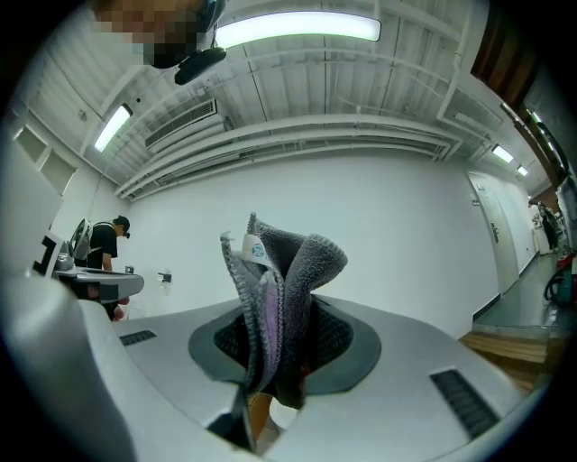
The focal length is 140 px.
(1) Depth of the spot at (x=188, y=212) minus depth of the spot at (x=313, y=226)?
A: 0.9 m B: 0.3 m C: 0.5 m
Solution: B
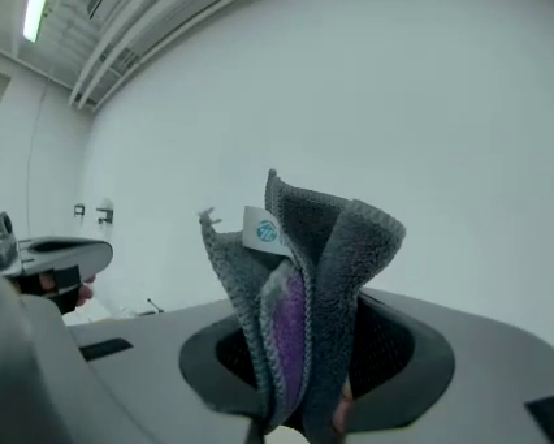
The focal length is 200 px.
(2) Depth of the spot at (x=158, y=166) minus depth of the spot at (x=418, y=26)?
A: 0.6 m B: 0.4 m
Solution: A
